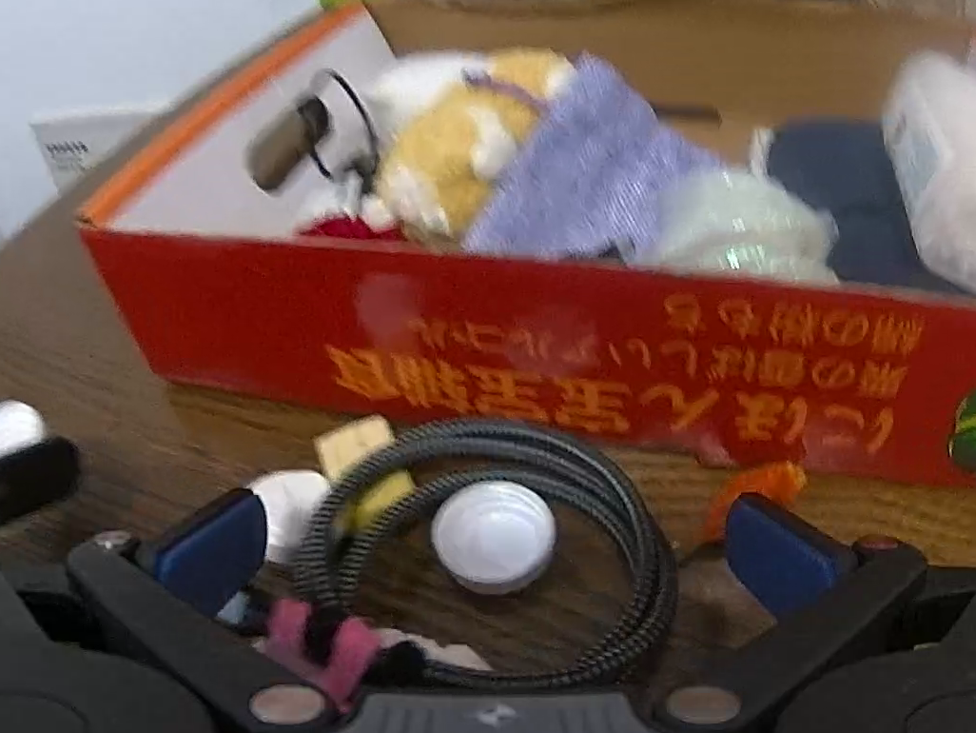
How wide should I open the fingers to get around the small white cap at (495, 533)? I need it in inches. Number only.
1.2

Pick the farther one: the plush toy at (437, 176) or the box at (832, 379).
plush toy

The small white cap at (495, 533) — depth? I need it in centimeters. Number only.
17.2

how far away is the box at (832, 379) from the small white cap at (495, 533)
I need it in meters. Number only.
0.090

